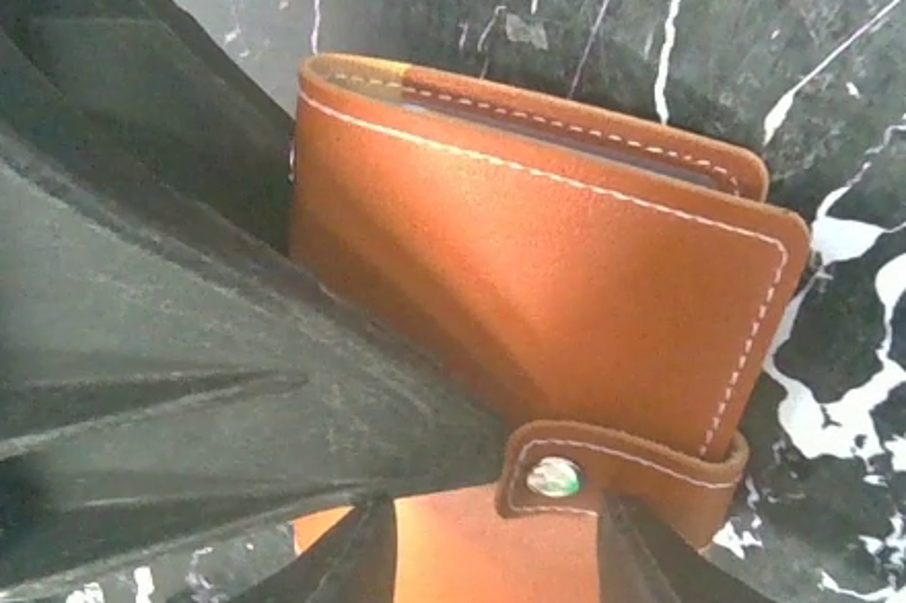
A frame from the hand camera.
**how much to nudge the hand left or right for the card holder near x=552, y=233
In cm, please.**
1.4 cm to the right

**Along the tool's pointing axis, how far past the tip is the card holder near x=552, y=233? In cm, please.**
1.3 cm

